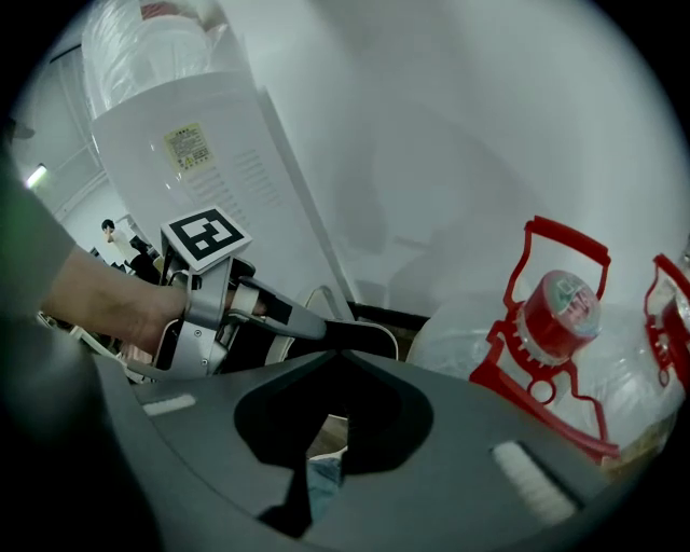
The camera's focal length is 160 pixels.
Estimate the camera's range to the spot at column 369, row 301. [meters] 0.583 m
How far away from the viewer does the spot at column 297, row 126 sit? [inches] 9.5 in
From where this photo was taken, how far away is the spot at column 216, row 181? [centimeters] 19.3 cm
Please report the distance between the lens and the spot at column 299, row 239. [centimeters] 35.9 cm
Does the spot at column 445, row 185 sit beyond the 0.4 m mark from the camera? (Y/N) N
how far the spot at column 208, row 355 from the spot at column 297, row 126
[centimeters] 37.3 cm
